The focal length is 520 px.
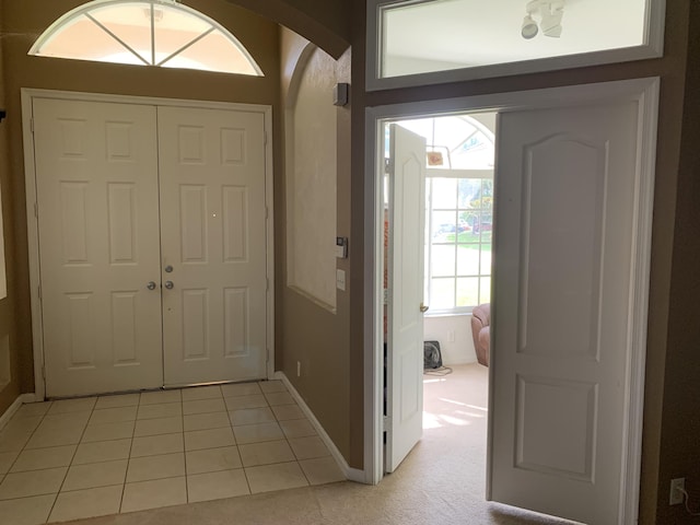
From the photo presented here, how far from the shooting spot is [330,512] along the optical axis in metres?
2.55

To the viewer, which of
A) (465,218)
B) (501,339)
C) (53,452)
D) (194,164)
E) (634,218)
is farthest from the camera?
(465,218)

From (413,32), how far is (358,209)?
981 mm

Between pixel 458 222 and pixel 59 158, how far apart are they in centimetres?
358

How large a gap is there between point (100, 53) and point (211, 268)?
1858mm

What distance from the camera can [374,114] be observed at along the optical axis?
262cm

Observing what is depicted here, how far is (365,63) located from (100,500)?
8.52ft

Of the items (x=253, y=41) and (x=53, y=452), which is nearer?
(x=53, y=452)

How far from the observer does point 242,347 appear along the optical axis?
4.53 m

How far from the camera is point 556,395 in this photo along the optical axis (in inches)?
95.6

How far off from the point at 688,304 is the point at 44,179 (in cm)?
419

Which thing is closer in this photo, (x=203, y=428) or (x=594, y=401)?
(x=594, y=401)

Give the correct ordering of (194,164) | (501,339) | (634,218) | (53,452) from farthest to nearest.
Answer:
(194,164), (53,452), (501,339), (634,218)

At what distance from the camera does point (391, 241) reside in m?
2.82

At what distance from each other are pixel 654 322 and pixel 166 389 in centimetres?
366

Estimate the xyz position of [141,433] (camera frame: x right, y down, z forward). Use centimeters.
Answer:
(-139, 114, 347)

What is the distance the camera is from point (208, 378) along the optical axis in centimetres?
447

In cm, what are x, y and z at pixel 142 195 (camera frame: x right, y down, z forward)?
(-166, -54, 416)

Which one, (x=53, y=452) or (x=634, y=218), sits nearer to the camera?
(x=634, y=218)

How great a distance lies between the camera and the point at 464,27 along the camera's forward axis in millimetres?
2594

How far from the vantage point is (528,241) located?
2.42 m

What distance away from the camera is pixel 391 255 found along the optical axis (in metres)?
2.83

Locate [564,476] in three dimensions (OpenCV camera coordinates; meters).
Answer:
(1.01, 1.00, 2.44)
